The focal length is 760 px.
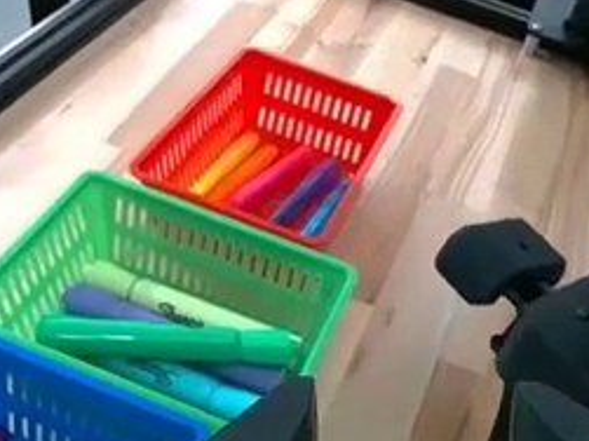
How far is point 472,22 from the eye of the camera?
713 mm

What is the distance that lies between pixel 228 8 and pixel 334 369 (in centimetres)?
37.4

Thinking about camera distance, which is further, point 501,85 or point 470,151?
point 501,85

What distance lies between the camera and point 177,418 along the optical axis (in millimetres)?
305

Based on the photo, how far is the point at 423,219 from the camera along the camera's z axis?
50.3 centimetres

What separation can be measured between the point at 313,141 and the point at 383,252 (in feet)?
0.318

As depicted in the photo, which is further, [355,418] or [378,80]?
[378,80]

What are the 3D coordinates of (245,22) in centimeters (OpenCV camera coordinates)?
(-3.9, -16.3, 65.2)

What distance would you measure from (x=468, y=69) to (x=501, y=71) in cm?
3.1

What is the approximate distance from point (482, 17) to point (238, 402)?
486 mm

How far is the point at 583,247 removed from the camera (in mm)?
505

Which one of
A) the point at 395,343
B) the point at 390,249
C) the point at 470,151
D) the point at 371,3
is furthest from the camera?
the point at 371,3

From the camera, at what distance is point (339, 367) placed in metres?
0.405

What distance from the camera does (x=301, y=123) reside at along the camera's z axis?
52.1cm

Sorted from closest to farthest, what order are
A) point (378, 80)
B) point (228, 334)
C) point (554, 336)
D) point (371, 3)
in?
1. point (554, 336)
2. point (228, 334)
3. point (378, 80)
4. point (371, 3)

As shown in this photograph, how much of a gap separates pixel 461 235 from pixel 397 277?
0.333ft

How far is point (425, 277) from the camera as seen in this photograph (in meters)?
0.462

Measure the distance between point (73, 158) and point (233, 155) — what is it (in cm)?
10.0

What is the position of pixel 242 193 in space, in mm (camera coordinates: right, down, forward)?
(-30, -16, 474)

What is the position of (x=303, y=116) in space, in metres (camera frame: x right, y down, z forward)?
(0.008, -0.069, 0.518)

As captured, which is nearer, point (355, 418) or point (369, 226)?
point (355, 418)

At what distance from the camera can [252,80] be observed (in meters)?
0.517

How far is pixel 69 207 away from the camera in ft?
1.295
